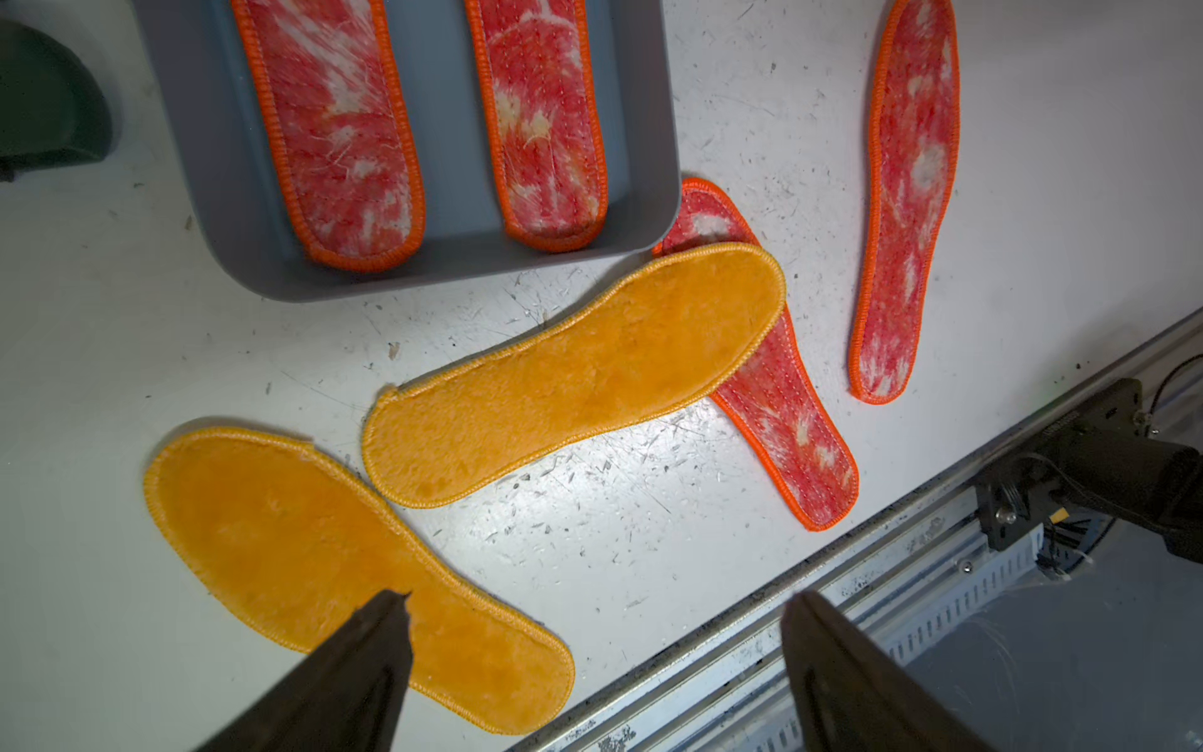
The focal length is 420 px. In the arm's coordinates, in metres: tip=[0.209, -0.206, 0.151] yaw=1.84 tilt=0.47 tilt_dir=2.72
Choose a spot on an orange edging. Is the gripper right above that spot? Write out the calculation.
Orange edging: pixel (382, 262)
Spot straight below the gripper: (521, 445)
Error right in the image ≈ -0.061 m
Error up in the image ≈ 0.086 m
Image right, in the arm's axes = (cos(yaw), sin(yaw)) = (cos(1.84), sin(1.84)) = (-0.266, 0.964)
Image up, in the arm's axes = (-sin(yaw), cos(yaw)) = (-0.964, -0.266)
Move = error right * image right + error up * image up = -0.061 * (-0.266, 0.964) + 0.086 * (-0.964, -0.266) = (-0.067, -0.082) m
Target = tip + move = (0.209, -0.206) + (-0.067, -0.082) = (0.142, -0.288) m
Distance to move = sqrt((-0.067)^2 + (-0.082)^2) = 0.106 m
Lined up (within 0.02 m)? 0.106 >= 0.02, so no
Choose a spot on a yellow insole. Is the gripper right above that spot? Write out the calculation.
Yellow insole: pixel (294, 544)
Spot straight below the gripper: (521, 445)
Error right in the image ≈ -0.108 m
Error up in the image ≈ -0.037 m
Image right, in the arm's axes = (cos(yaw), sin(yaw)) = (cos(1.84), sin(1.84)) = (-0.266, 0.964)
Image up, in the arm's axes = (-sin(yaw), cos(yaw)) = (-0.964, -0.266)
Move = error right * image right + error up * image up = -0.108 * (-0.266, 0.964) + (-0.037) * (-0.964, -0.266) = (0.064, -0.094) m
Target = tip + move = (0.209, -0.206) + (0.064, -0.094) = (0.273, -0.300) m
Distance to move = sqrt(0.064^2 + (-0.094)^2) = 0.114 m
Lined up (within 0.02 m)? 0.114 >= 0.02, so no
